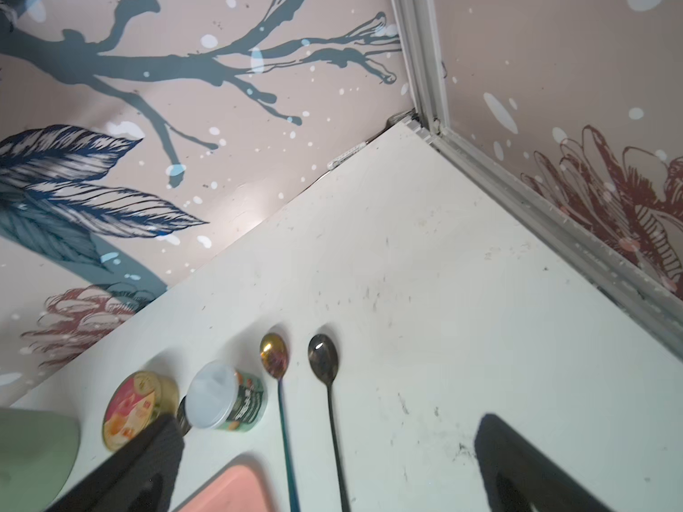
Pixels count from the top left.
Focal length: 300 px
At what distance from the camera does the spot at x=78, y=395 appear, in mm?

roughly 514 millimetres

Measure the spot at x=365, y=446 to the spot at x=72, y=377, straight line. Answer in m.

roughly 0.583 metres

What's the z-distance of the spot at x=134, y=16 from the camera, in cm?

roughly 35.2 centimetres

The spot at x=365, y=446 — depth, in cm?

roughly 31.7 centimetres

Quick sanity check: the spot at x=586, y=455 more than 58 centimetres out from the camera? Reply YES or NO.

NO

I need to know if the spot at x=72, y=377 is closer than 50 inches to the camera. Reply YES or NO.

YES

